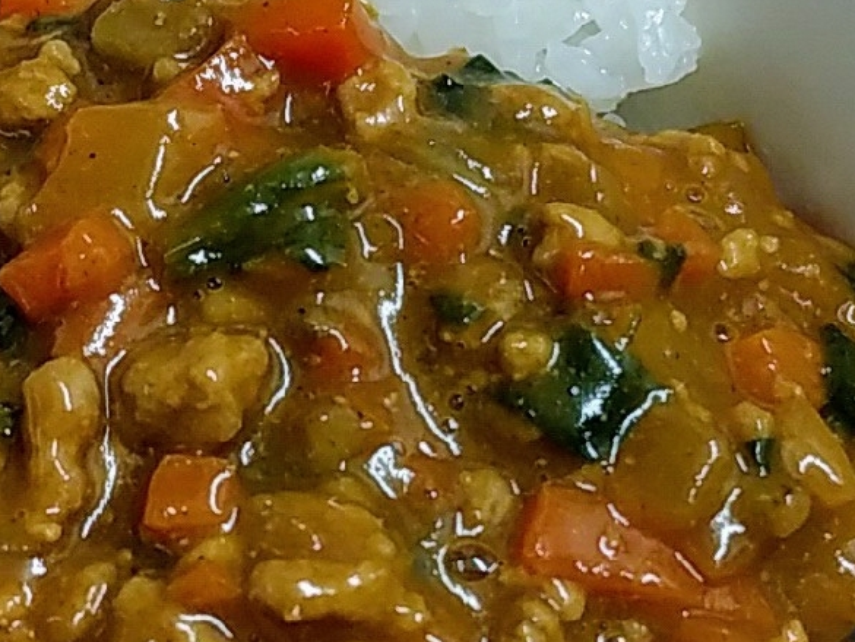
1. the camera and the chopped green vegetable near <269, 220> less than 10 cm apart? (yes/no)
No
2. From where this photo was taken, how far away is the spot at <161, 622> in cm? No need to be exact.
21
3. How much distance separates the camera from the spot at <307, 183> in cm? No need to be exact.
23
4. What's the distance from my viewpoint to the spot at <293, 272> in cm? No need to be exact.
22
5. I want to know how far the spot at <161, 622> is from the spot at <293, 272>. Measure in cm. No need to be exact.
3
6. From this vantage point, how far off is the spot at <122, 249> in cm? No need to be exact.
23
